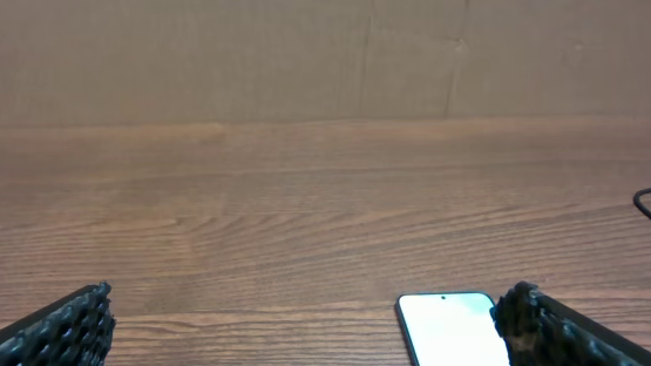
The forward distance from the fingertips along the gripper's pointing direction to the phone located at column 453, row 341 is 11.7cm.
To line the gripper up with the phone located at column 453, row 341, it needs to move 11.3cm to the right.
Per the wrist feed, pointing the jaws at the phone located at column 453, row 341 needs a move down.
